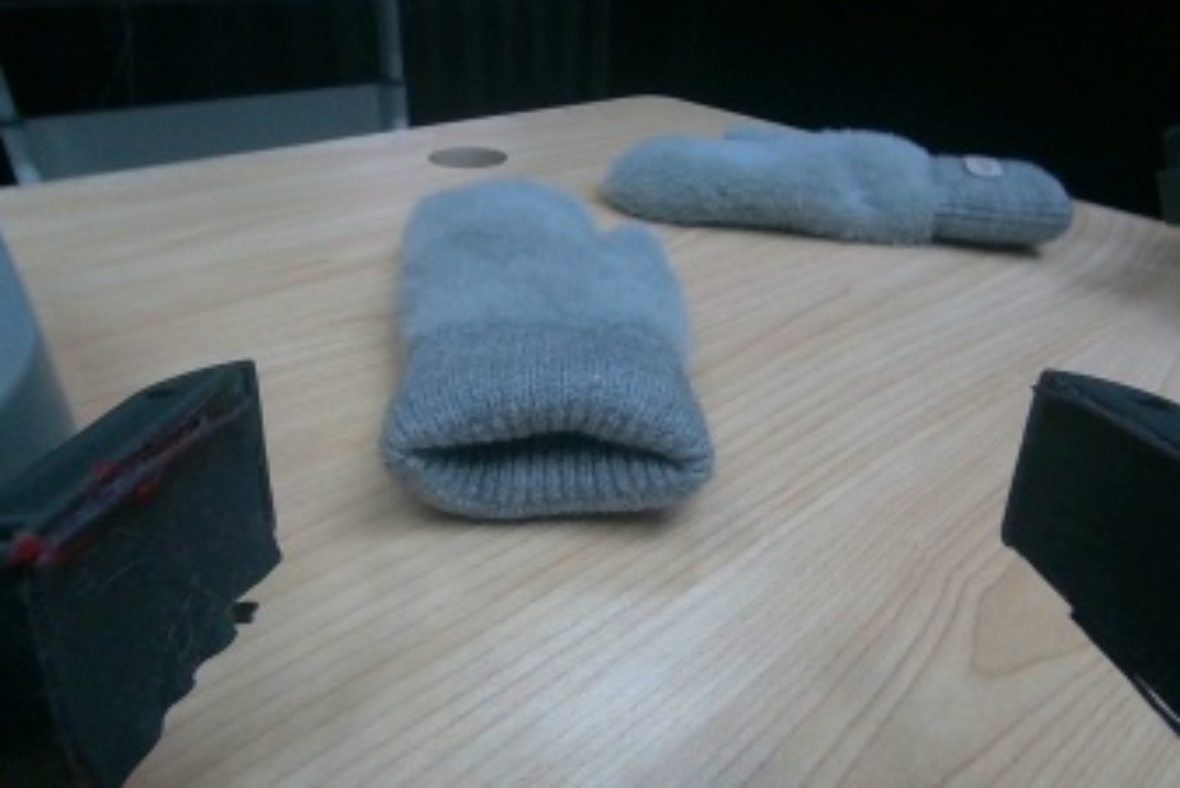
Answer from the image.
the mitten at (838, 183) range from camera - 37 centimetres
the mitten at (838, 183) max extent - 22 centimetres
